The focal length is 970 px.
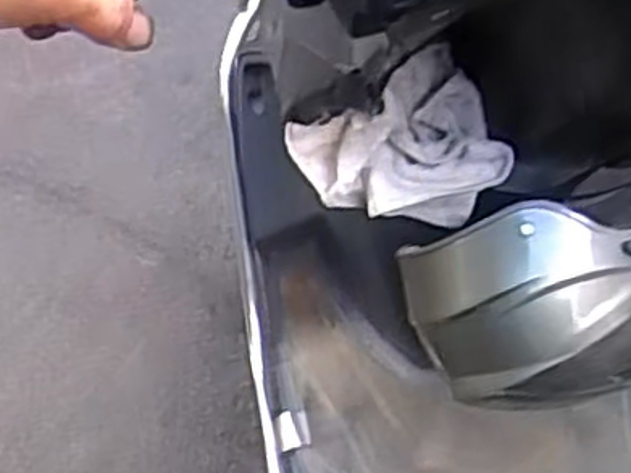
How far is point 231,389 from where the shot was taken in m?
1.360

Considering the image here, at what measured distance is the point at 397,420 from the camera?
102.3 centimetres

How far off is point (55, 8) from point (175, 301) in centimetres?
110.5

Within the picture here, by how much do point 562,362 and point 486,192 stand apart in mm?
131

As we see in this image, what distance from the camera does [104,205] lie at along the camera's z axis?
60.61 inches

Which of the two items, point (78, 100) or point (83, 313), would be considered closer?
point (83, 313)

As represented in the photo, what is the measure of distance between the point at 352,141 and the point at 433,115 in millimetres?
69

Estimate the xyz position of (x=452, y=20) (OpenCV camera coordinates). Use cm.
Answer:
(7.9, -12.6, 57.7)

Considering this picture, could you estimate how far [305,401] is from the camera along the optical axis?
105.0 cm

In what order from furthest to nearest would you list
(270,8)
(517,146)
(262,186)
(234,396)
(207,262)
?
(207,262) → (234,396) → (262,186) → (270,8) → (517,146)

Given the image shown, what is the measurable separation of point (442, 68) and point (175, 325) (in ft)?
2.617

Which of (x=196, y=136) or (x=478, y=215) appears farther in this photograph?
(x=196, y=136)

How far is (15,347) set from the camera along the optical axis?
1.385 m

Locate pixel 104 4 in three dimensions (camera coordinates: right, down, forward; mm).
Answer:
(-83, -91, 382)

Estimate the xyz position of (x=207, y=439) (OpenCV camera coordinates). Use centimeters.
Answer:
(-14.9, 28.1, 131.8)

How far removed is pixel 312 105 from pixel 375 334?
0.458 m

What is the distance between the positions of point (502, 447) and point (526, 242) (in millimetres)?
377

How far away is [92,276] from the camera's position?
1468mm

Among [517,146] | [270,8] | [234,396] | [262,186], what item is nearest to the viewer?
[517,146]

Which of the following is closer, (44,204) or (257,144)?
(257,144)

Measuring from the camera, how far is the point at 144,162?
1.578 m

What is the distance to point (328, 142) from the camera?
0.723 metres

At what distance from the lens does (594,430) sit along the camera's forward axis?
3.305ft
